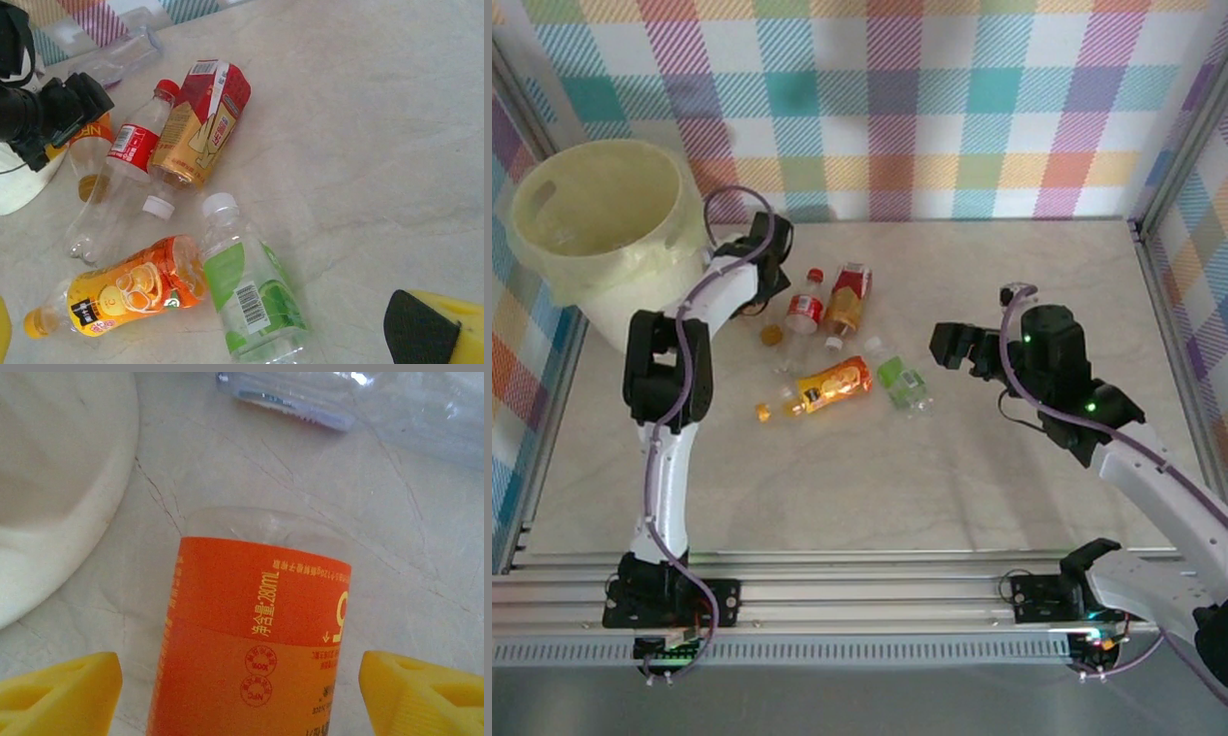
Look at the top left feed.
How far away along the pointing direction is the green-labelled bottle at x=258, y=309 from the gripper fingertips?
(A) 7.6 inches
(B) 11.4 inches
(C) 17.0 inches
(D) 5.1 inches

D

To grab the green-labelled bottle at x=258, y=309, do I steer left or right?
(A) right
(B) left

A

